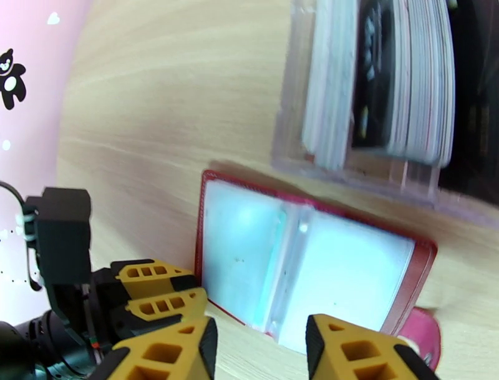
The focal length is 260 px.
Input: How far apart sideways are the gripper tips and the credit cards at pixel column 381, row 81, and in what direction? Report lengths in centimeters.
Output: right 3.8 cm
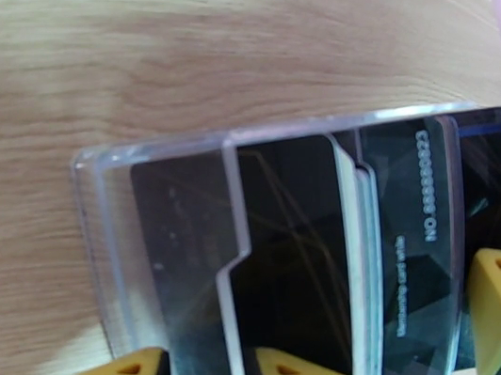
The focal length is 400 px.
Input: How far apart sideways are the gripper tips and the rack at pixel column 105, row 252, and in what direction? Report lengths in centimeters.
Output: left 2.9 cm
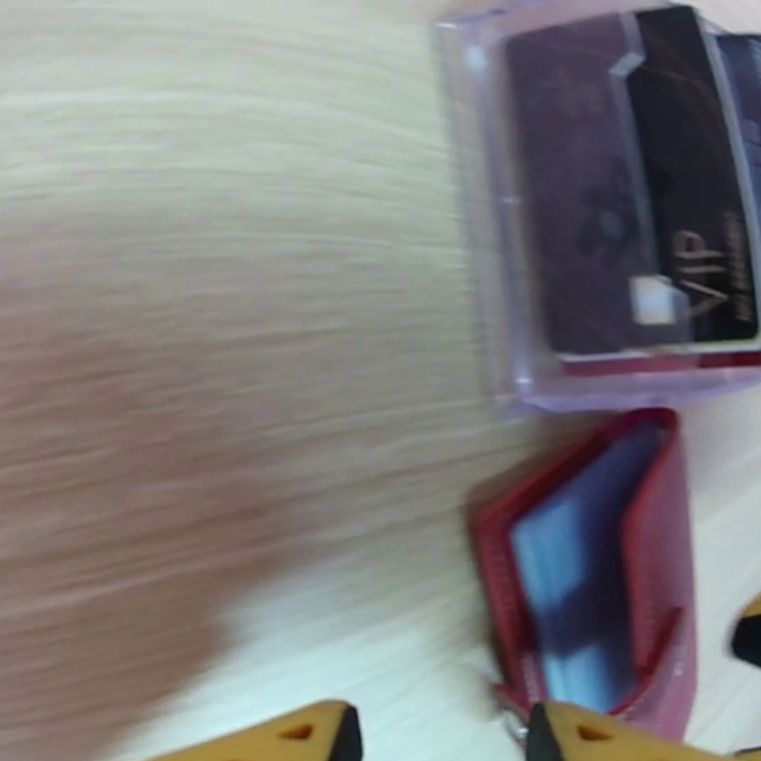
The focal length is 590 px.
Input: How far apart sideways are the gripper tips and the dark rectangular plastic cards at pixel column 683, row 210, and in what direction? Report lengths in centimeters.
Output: right 5.3 cm
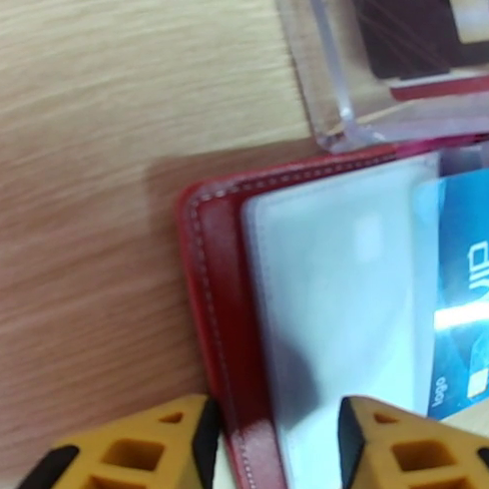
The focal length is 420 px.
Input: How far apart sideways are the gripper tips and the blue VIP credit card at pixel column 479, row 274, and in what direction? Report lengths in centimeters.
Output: right 5.8 cm
